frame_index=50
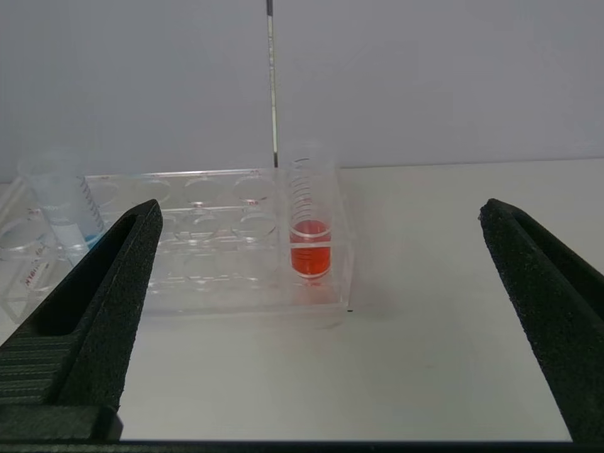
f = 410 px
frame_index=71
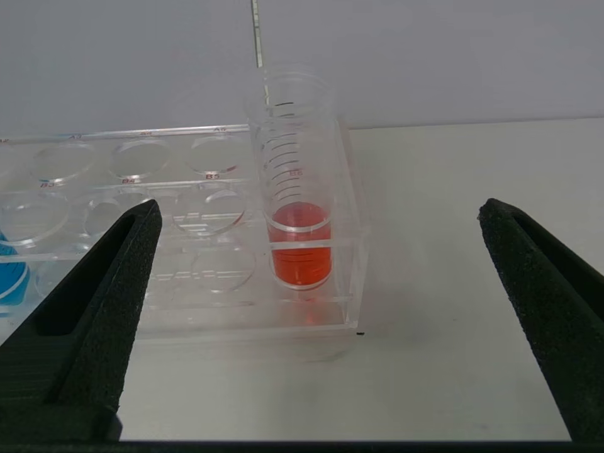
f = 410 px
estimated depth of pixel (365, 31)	28.3 cm.
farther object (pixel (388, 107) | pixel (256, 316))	Pixel (388, 107).
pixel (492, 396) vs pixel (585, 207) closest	Pixel (492, 396).
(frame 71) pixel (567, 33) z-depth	29.7 cm.
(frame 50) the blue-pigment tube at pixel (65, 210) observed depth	23.3 cm.
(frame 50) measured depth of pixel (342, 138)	42.4 cm.
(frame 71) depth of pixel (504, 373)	20.6 cm.
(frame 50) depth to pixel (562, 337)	8.6 cm.
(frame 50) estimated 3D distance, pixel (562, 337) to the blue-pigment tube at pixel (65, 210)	24.5 cm.
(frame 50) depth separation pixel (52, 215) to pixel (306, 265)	5.4 cm.
